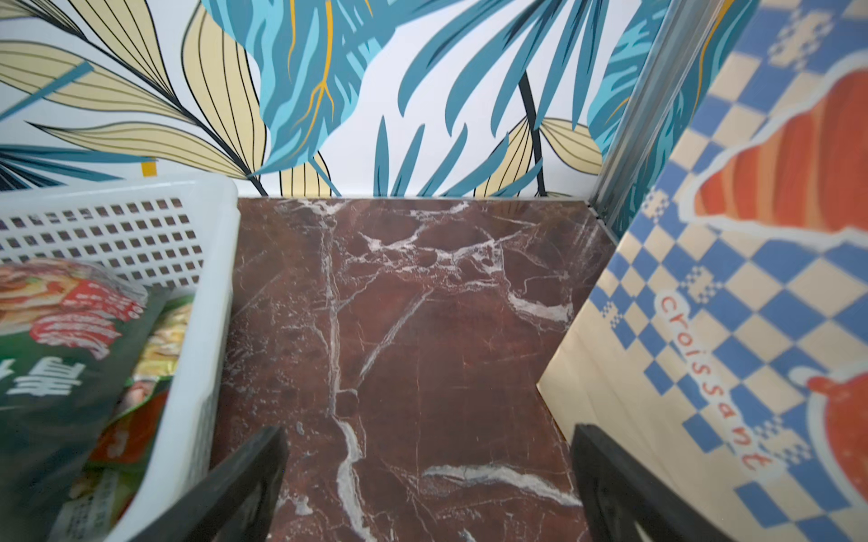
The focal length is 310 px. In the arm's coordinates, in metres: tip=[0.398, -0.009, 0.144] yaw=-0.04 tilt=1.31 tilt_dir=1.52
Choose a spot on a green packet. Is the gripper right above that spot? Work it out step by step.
Green packet: pixel (77, 317)
Spot straight below the gripper: (419, 537)
Gap right in the image ≈ -0.223 m
Gap up in the image ≈ 0.086 m
Image right, in the arm's axes = (cos(yaw), sin(yaw)) = (cos(-0.04), sin(-0.04)) = (0.999, -0.040)
Image up, in the arm's axes = (-sin(yaw), cos(yaw)) = (0.040, 0.999)
Move = gap right × image right + gap up × image up = -0.223 × (0.999, -0.040) + 0.086 × (0.040, 0.999) = (-0.219, 0.095) m
Target = tip + move = (0.398, -0.009) + (-0.219, 0.095) = (0.179, 0.086) m
Length of the move = √((-0.219)² + 0.095²) = 0.239 m
Lined up (within 0.02 m)? 0.239 ≥ 0.02, so no
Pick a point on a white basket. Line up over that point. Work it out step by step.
White basket: pixel (158, 230)
Spot straight below the gripper: (419, 537)
Gap right in the image ≈ -0.233 m
Gap up in the image ≈ 0.179 m
Image right, in the arm's axes = (cos(yaw), sin(yaw)) = (cos(-0.04), sin(-0.04)) = (0.999, -0.040)
Image up, in the arm's axes = (-sin(yaw), cos(yaw)) = (0.040, 0.999)
Move = gap right × image right + gap up × image up = -0.233 × (0.999, -0.040) + 0.179 × (0.040, 0.999) = (-0.226, 0.188) m
Target = tip + move = (0.398, -0.009) + (-0.226, 0.188) = (0.172, 0.179) m
Length of the move = √((-0.226)² + 0.188²) = 0.294 m
Lined up before the move (within 0.02 m)? 0.294 ≥ 0.02, so no
